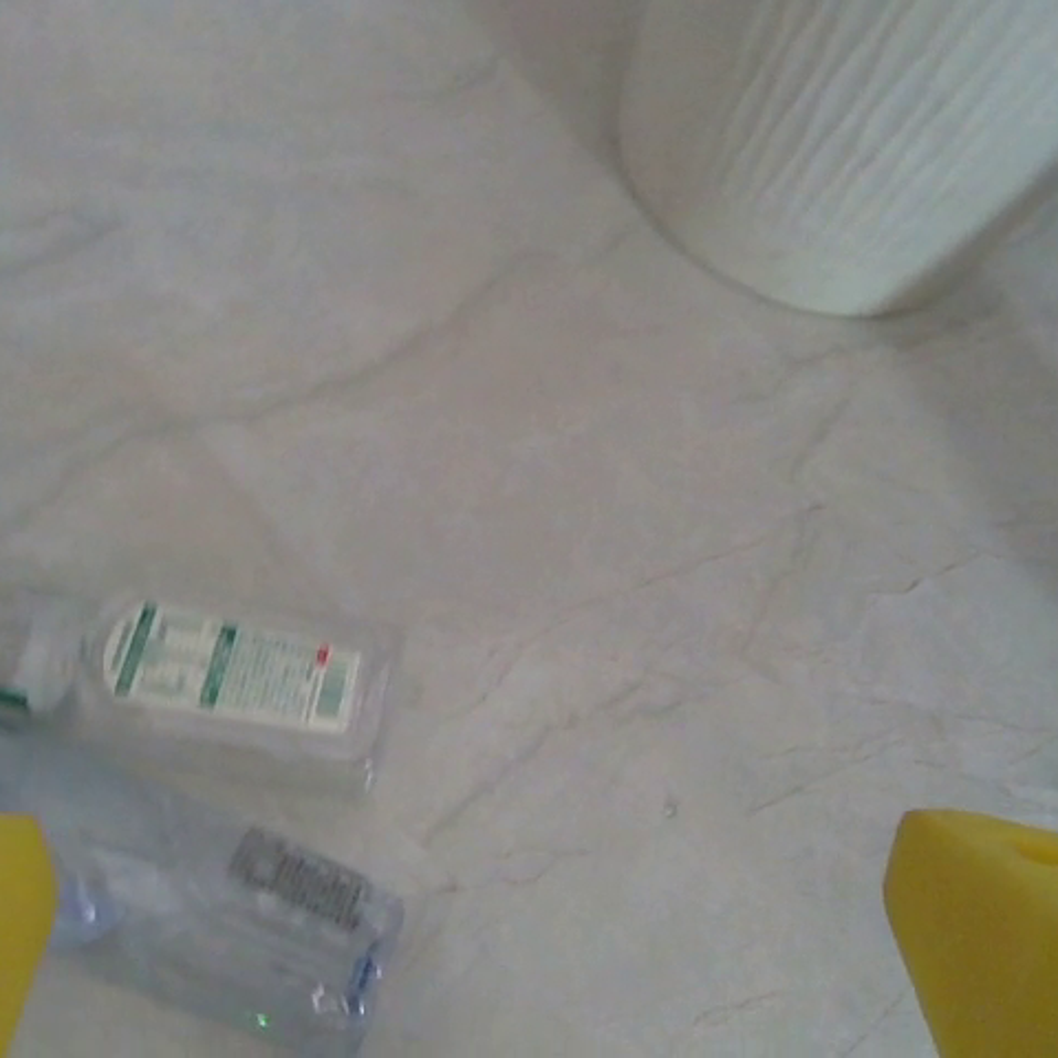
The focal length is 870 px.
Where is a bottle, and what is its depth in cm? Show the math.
Pixel: (197, 909)
Edges: (66, 948), (140, 781)
Size in the image = √((140 − 66)² + (948 − 781)²) = 183 px
Real size ≈ 5.3 cm
Distance = focal length × real size / size in the image = 870 × 5.3 / 183 = 25.2 cm
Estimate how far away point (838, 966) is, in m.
0.31
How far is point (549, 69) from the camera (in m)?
0.50
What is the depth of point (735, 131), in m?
0.38
